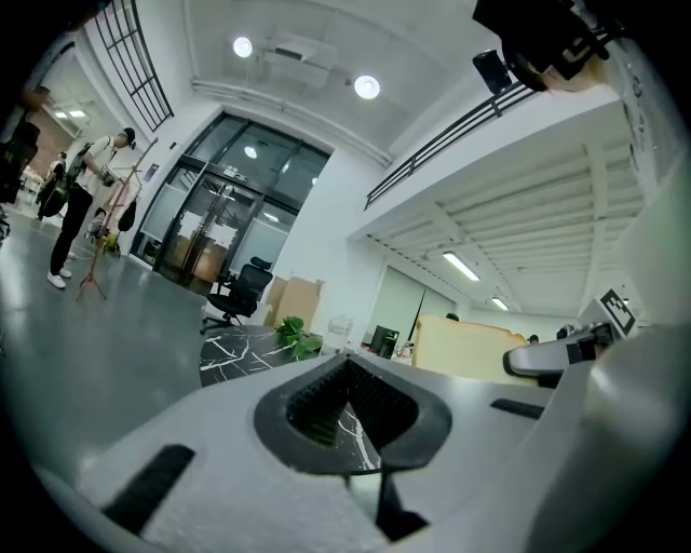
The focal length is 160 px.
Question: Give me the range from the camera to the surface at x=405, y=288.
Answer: approx. 4378 millimetres

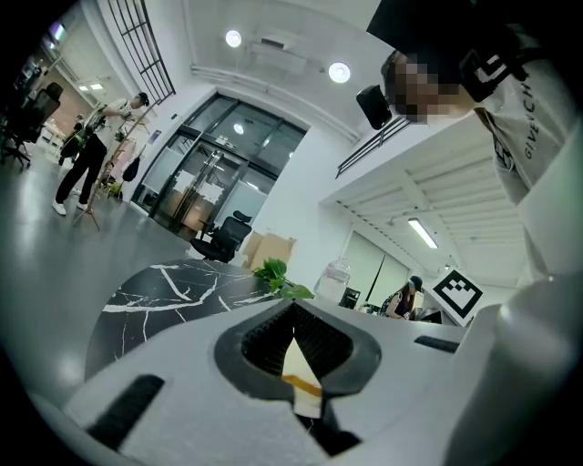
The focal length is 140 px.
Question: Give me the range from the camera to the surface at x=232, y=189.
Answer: approx. 3210 millimetres

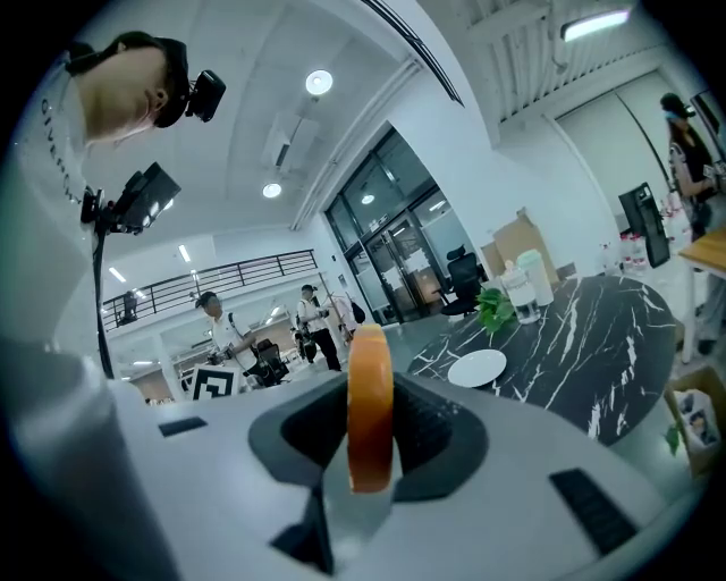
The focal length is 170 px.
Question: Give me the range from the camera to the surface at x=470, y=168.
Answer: approx. 2337 millimetres

